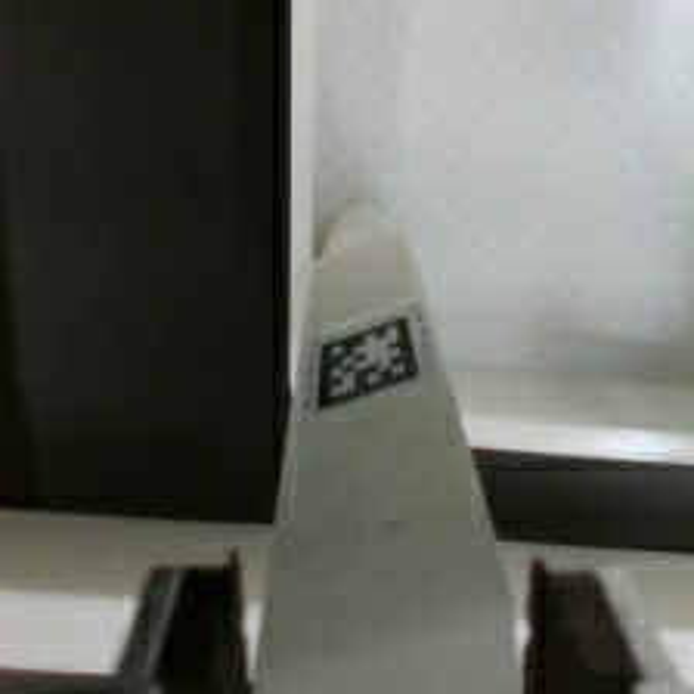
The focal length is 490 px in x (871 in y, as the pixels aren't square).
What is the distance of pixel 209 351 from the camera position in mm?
192

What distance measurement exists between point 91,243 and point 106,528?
64mm

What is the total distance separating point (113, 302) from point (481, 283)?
0.140m

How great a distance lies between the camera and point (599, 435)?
0.183m

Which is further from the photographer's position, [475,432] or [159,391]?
[159,391]

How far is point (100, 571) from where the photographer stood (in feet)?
0.597

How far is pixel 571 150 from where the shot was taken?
176 millimetres

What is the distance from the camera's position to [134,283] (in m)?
0.186

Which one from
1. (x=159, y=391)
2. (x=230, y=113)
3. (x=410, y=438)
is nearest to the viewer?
(x=410, y=438)

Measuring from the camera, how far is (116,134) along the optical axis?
17.4 cm

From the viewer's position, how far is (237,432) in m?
0.199

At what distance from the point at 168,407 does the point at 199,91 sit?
0.072 meters

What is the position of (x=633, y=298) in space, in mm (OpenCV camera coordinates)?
(108, -9, 188)

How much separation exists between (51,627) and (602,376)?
0.708 ft

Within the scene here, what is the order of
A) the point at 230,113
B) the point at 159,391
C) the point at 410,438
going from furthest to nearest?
the point at 159,391
the point at 230,113
the point at 410,438

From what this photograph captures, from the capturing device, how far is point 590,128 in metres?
0.174

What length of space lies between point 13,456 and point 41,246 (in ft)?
0.181

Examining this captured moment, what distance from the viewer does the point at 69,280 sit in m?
0.185

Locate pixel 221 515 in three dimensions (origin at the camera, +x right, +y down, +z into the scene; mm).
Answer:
(-55, 42, 208)

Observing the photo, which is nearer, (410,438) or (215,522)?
(410,438)

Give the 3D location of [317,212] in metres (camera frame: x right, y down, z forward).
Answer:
(-0.013, -0.027, 0.179)

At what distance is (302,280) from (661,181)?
132mm

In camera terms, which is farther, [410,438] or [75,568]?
[75,568]
